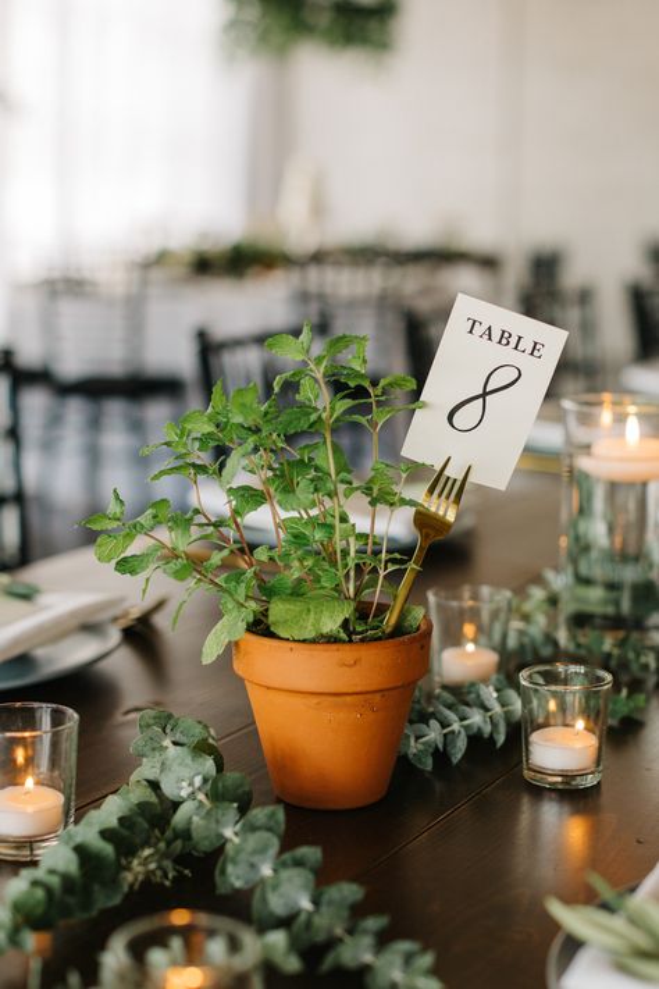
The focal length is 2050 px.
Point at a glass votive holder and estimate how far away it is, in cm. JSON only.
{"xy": [563, 724], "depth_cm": 119.6}
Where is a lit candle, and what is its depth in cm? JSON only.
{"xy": [563, 749], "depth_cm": 118.5}
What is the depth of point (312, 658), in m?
1.11
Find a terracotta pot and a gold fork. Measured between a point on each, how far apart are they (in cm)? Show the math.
Terracotta pot: pixel (331, 712), depth ≈ 112.3 cm
Gold fork: pixel (428, 529), depth ≈ 118.1 cm
Difference across the image ≈ 11.4 cm
Depth difference = 118.1 - 112.3 = 5.8 cm
Total distance = √(difference across the image² + depth difference²) = √(11.4² + 5.8²) = 12.8 cm
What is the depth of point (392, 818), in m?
1.14
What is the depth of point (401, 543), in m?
1.73
